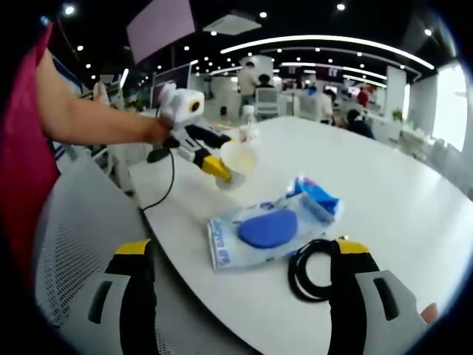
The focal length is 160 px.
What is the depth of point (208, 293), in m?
0.171
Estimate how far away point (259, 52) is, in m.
4.232
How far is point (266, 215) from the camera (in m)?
0.286
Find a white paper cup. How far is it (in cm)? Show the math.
Position in the image: (239, 157)
Edges: (234, 188), (240, 144)
Size in pixels = sqrt((240 - 234)^2 + (188 - 144)^2) = 44 px
True size: about 8.1 cm
Distance from the camera = focal length * true size / size in pixels = 160 * 8.1 / 44 = 29.5 cm
